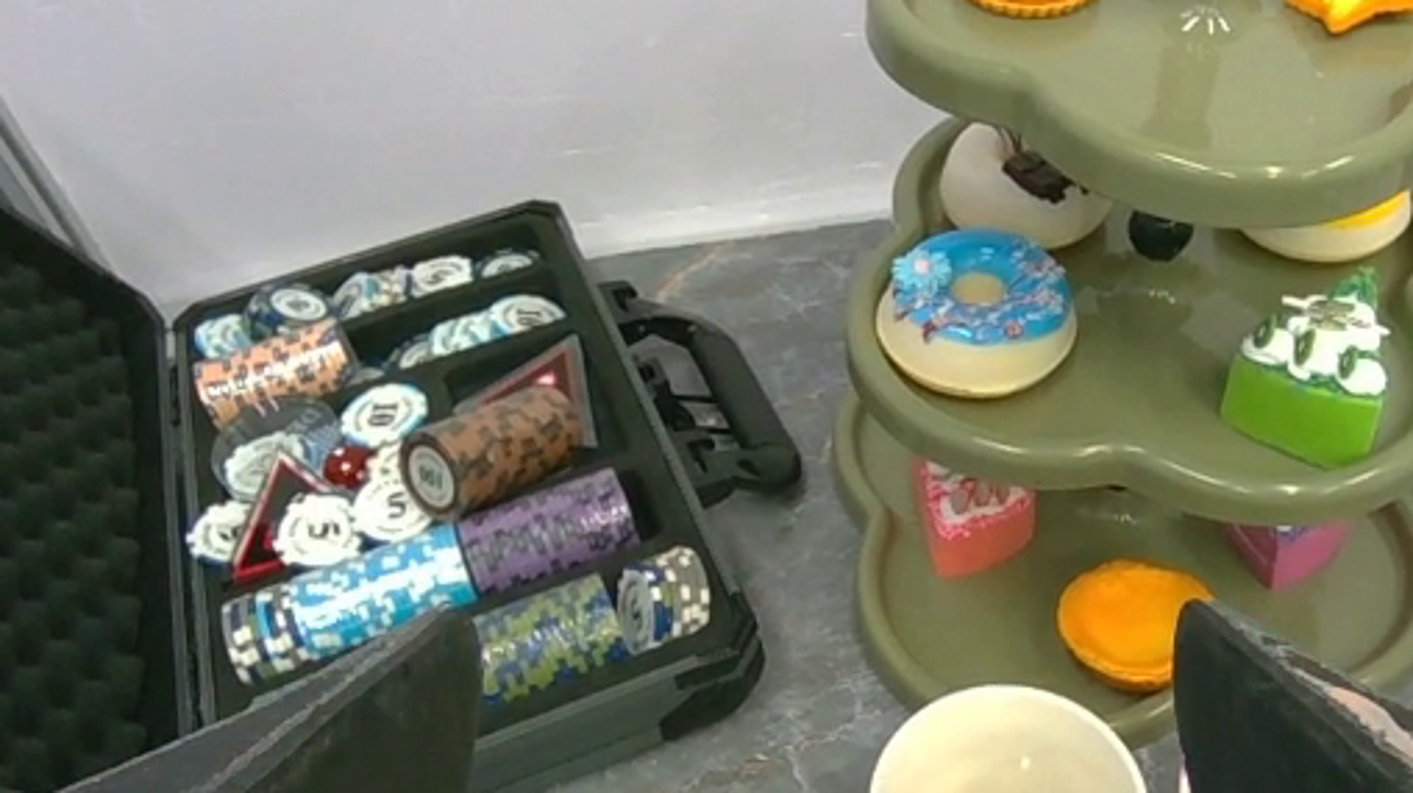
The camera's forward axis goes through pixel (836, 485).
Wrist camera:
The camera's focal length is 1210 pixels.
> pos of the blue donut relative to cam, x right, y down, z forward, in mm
58, -80, 423
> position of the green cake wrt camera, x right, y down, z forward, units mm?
147, -34, 377
